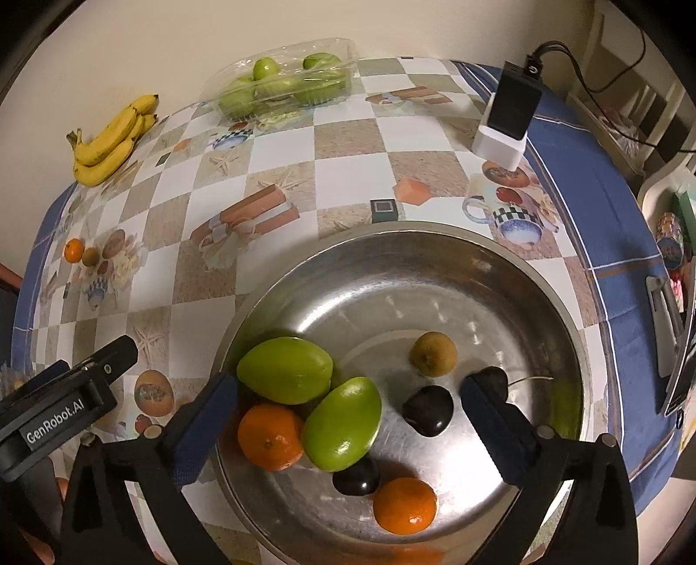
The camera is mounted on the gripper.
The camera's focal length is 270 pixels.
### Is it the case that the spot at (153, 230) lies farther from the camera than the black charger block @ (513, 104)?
Yes.

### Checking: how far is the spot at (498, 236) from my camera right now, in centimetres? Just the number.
18.1

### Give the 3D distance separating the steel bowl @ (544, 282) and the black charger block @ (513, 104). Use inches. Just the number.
6.1

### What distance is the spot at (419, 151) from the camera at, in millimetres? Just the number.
216

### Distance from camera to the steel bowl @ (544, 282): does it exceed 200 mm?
No.

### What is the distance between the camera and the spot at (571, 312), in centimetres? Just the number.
15.4

